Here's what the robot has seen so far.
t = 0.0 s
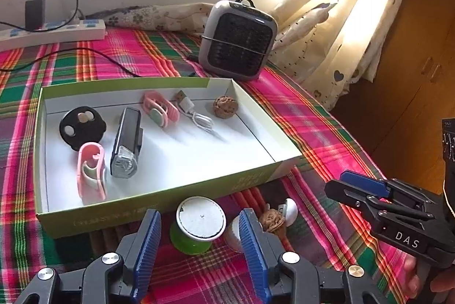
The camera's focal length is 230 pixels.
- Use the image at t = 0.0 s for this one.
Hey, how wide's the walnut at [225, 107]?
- 0.030 metres
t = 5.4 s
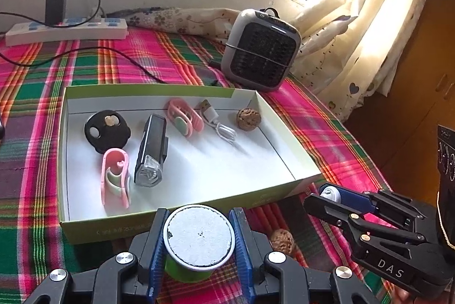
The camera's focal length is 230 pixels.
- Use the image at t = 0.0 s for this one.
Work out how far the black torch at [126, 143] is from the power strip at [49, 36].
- 0.338 metres
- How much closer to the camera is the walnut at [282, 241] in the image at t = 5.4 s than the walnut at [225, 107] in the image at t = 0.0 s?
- 0.102 metres
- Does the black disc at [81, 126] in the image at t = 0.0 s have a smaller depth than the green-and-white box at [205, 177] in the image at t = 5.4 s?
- yes
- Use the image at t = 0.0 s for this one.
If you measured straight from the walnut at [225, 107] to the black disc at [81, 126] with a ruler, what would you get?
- 0.163 metres
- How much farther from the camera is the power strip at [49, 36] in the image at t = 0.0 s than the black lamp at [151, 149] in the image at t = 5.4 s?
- 0.132 metres
